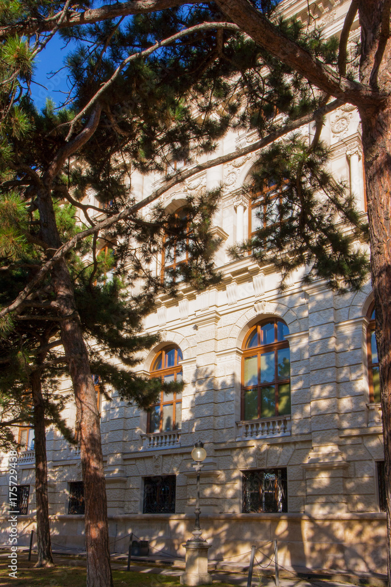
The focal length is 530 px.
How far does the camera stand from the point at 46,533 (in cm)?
1338

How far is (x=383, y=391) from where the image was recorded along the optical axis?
5699 millimetres

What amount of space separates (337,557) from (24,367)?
8.64 m

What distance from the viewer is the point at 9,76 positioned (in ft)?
25.2

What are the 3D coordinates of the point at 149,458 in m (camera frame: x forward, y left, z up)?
(18.45, 1.60, -5.70)

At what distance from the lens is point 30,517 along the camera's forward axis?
23.1m

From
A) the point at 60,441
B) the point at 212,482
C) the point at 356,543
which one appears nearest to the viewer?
the point at 356,543

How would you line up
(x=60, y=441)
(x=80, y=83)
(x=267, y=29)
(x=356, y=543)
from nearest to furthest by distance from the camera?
(x=267, y=29) < (x=80, y=83) < (x=356, y=543) < (x=60, y=441)

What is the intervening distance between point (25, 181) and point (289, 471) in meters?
10.0

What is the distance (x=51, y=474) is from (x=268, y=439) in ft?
39.1

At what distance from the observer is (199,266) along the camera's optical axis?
38.8 feet

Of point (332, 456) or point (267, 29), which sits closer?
point (267, 29)

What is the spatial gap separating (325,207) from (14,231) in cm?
570

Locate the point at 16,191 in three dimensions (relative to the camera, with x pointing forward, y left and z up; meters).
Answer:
(10.61, 3.56, 2.04)

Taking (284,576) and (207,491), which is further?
(207,491)

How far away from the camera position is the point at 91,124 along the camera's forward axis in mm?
9703

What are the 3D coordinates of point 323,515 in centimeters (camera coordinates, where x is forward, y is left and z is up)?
(1305, -313, -542)

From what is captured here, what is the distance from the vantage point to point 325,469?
13.4 metres

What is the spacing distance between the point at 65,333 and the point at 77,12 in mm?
5248

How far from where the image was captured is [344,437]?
1347 centimetres

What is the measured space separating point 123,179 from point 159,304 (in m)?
8.71

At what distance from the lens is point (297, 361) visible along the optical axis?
15289 millimetres
